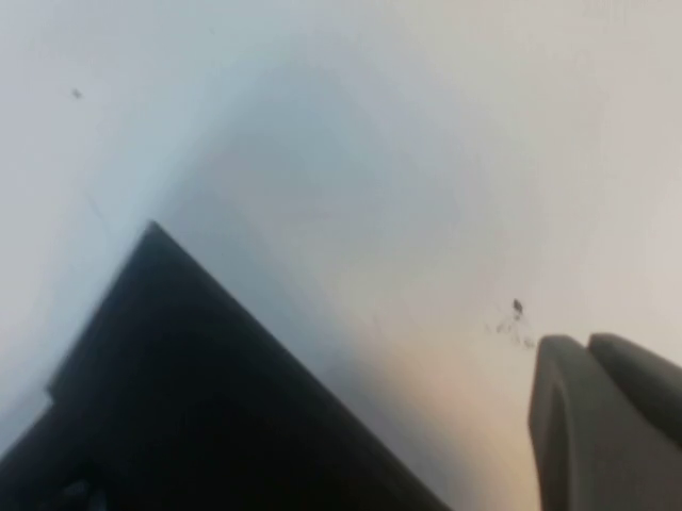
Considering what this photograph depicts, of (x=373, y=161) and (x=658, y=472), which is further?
(x=373, y=161)

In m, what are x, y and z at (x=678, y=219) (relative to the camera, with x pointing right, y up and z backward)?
(0.118, 0.017, -0.228)

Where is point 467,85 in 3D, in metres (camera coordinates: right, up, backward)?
(0.049, 0.071, -0.249)

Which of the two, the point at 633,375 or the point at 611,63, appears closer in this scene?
the point at 633,375

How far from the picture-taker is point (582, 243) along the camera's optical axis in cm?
23.2

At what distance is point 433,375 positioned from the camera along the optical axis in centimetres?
23.5

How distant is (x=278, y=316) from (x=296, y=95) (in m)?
0.090

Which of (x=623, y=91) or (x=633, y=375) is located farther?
(x=623, y=91)

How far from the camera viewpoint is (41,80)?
0.287 metres

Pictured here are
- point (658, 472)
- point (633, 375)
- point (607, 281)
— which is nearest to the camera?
point (658, 472)

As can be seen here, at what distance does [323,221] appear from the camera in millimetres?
252

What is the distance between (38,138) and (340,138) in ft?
0.438

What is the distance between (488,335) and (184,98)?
0.157 m

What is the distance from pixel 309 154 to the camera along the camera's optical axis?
10.12 inches

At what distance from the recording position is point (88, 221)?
27.1 cm

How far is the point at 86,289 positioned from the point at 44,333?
0.082ft

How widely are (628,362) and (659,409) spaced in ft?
0.042

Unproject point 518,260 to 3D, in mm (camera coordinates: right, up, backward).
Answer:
(65, 3, -236)

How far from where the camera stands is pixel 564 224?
0.770 feet

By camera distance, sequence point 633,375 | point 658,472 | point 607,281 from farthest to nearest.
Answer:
point 607,281 > point 633,375 > point 658,472

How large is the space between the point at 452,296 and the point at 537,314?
3.0 centimetres

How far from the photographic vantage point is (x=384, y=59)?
0.844 feet

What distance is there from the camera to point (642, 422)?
8.4 cm
